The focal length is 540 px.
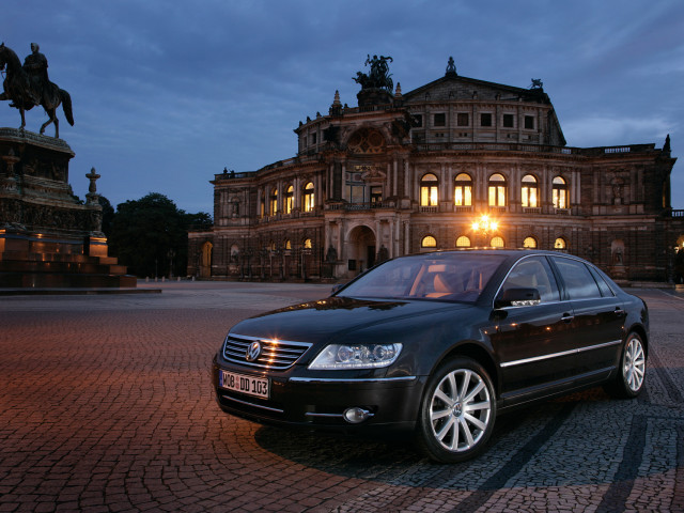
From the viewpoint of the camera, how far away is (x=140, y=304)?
63.8 ft

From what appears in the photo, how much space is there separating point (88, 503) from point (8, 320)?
37.9ft

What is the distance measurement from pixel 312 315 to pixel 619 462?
2.59 m

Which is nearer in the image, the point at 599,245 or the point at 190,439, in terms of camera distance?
the point at 190,439

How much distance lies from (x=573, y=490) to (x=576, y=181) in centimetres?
5796

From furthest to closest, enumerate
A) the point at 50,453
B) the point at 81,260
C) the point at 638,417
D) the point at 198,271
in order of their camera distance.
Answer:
the point at 198,271
the point at 81,260
the point at 638,417
the point at 50,453

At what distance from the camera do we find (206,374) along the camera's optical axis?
7234mm

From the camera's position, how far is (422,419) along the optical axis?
12.6ft

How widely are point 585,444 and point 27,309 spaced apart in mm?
15878

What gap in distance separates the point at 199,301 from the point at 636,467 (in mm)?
19765

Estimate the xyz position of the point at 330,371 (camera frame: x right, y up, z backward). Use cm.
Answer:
(-8, -79, -376)

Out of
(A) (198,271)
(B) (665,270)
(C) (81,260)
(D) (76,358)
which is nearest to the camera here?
(D) (76,358)

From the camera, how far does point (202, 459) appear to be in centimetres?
410

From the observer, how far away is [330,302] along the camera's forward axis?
516 cm

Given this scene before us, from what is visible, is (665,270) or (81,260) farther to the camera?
(665,270)

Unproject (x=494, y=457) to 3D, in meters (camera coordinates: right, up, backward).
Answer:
(1.17, -1.55, -4.18)

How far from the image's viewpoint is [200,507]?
3.23m

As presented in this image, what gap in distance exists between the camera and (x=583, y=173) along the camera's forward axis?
56.1 meters

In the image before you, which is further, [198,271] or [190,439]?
[198,271]

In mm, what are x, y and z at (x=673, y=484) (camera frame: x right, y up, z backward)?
(2217, -1524, -3633)

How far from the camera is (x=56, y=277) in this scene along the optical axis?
22.4 meters

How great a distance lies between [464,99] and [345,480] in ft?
205

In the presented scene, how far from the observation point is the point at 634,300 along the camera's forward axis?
669 cm
